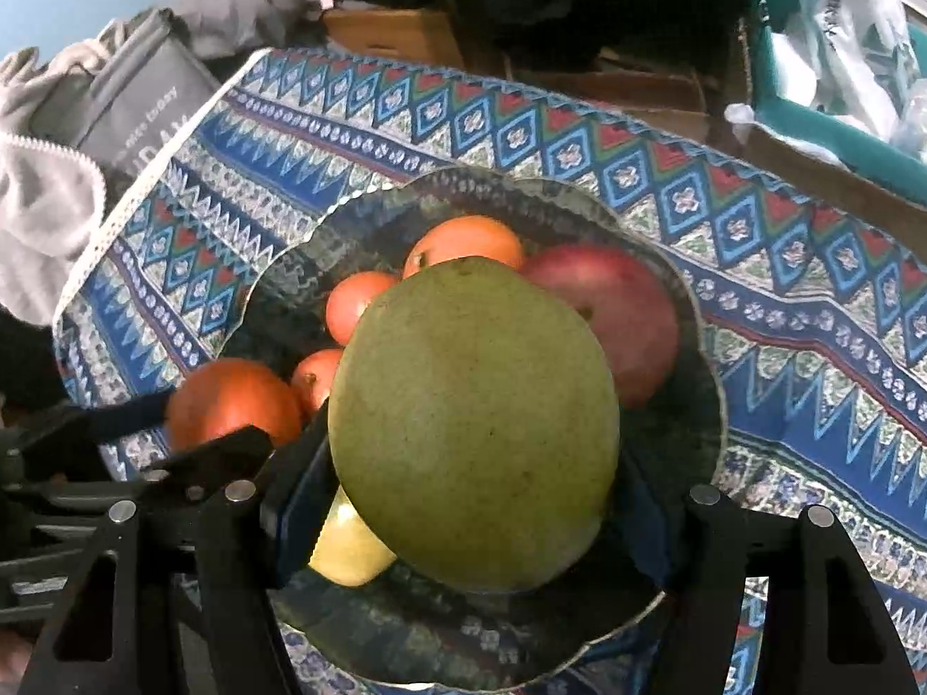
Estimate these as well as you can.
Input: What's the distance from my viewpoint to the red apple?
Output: about 139 millimetres
